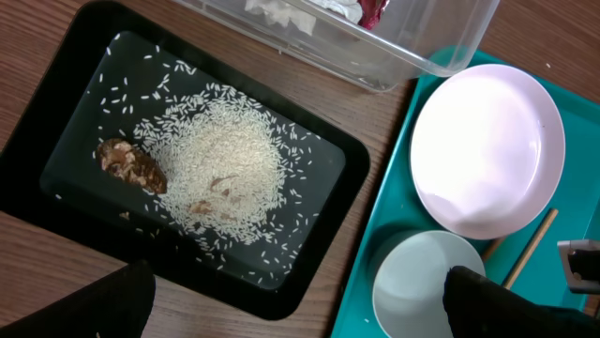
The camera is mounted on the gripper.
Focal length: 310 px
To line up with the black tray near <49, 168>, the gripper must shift left.
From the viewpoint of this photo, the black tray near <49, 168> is 0.269 meters away.
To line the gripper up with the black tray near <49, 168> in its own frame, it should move 0.225 meters to the left and 0.045 meters down.
